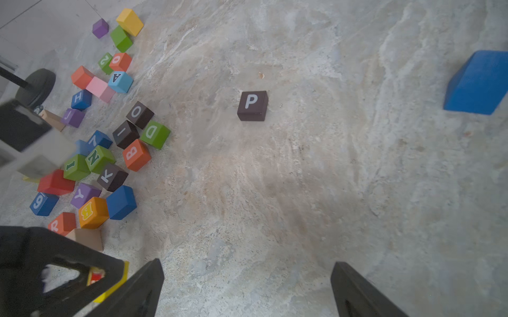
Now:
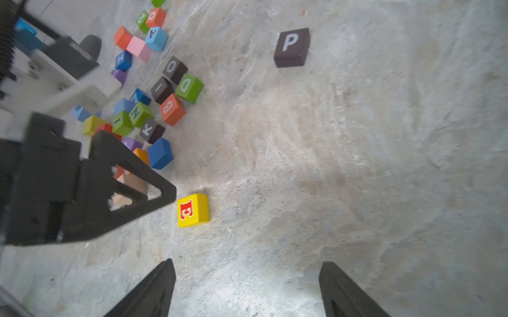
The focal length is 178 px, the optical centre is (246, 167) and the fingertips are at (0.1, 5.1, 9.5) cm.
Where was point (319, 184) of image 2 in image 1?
[284, 233]
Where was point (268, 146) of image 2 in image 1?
[235, 195]
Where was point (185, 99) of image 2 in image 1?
[151, 145]
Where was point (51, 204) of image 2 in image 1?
out of view
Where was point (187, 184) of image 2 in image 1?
[152, 235]
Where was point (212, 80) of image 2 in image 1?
[179, 127]
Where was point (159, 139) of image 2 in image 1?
[120, 187]
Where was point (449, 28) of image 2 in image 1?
[370, 102]
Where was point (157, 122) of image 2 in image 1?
[119, 167]
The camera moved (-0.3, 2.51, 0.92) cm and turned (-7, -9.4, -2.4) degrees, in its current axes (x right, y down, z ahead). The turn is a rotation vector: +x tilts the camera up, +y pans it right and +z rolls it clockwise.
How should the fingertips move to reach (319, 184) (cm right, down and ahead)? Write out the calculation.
In image 1: (284, 233)
Lens distortion: small, but non-square pixels can throw off triangulation
Estimated depth ≈ 15.7 cm
Right of the camera = (x - centre x) × depth / focal length = (319 - 246) × 15.7 / 178 = 6.4 cm
Down from the camera = (y - centre y) × depth / focal length = (184 - 167) × 15.7 / 178 = 1.5 cm
From the fingertips = (right, down, depth) - fingertips = (6.4, 1.5, 15.7) - (0.1, 5.1, 9.5) = (6.3, -3.6, 6.2) cm
Would the fingertips close on that exact spot? no
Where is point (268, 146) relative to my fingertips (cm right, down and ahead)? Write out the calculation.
In image 1: (235, 195)
Lens distortion: small, but non-square pixels can throw off triangulation
Estimated depth ≈ 18.7 cm
Right of the camera = (x - centre x) × depth / focal length = (268 - 246) × 18.7 / 178 = 2.3 cm
Down from the camera = (y - centre y) × depth / focal length = (146 - 167) × 18.7 / 178 = -2.2 cm
From the fingertips = (right, down, depth) - fingertips = (2.3, -2.2, 18.7) - (0.1, 5.1, 9.5) = (2.2, -7.3, 9.2) cm
Would the fingertips close on that exact spot? no
